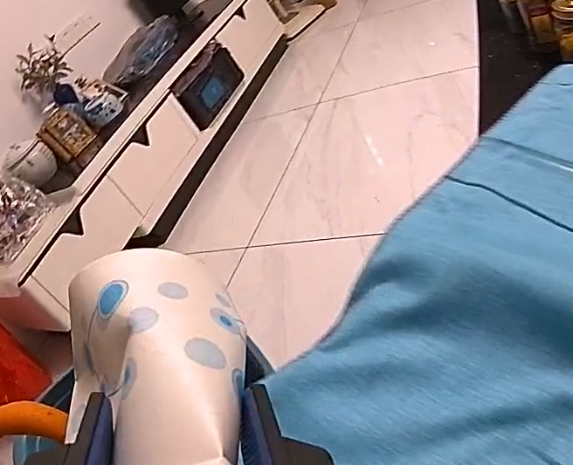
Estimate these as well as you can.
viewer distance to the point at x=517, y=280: 0.19 m
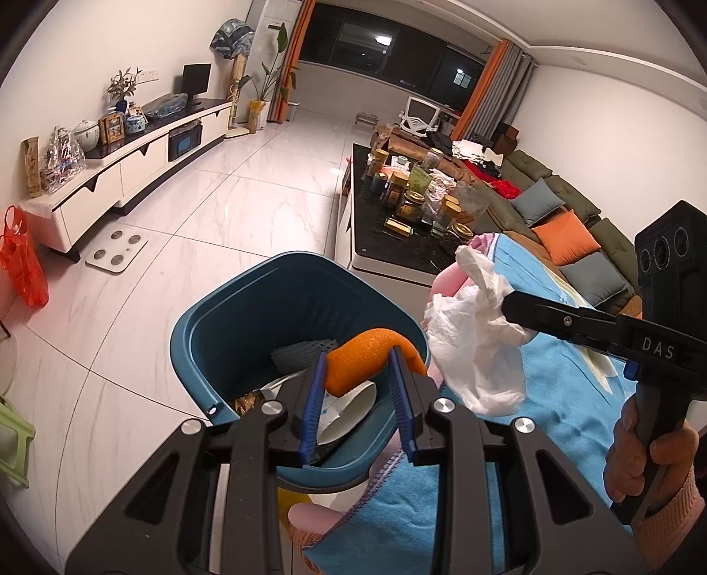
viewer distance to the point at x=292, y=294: 0.29 m
